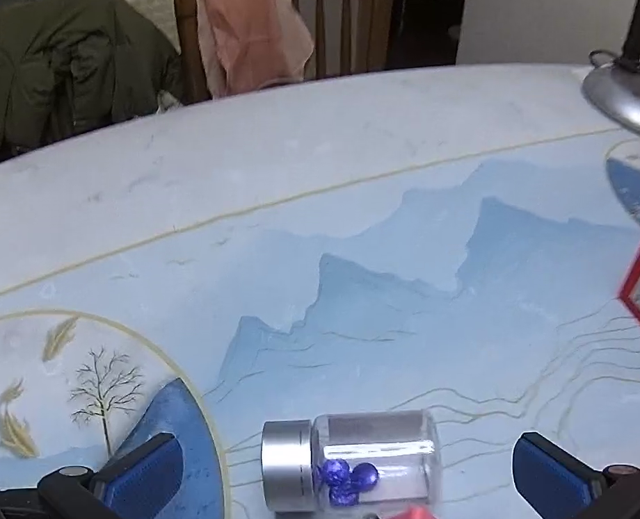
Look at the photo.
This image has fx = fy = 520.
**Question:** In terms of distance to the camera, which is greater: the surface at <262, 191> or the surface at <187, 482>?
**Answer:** the surface at <262, 191>

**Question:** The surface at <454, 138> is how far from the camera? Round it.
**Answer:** roughly 44 centimetres

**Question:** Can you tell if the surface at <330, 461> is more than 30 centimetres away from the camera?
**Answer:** nope

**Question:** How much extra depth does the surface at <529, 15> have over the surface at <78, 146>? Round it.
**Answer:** roughly 47 centimetres

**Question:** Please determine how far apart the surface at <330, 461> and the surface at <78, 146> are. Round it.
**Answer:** roughly 38 centimetres

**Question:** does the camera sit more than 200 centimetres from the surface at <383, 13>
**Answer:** nope

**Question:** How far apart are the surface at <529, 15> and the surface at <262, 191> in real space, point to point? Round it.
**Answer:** roughly 82 centimetres

